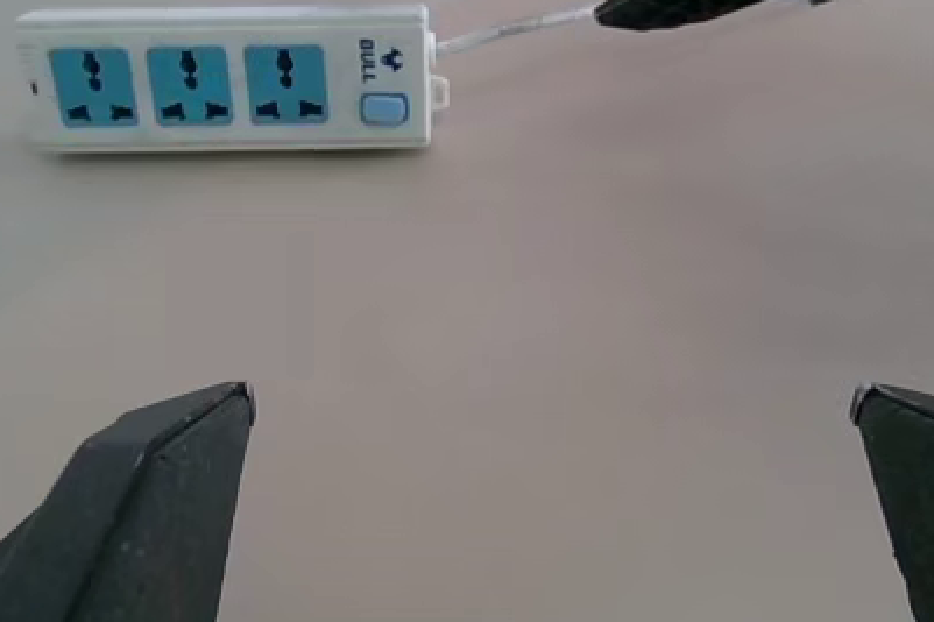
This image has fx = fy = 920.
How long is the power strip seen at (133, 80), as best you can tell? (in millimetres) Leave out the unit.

166

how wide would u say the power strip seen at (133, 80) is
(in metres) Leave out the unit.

0.056

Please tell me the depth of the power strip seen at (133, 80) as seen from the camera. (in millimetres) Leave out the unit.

372

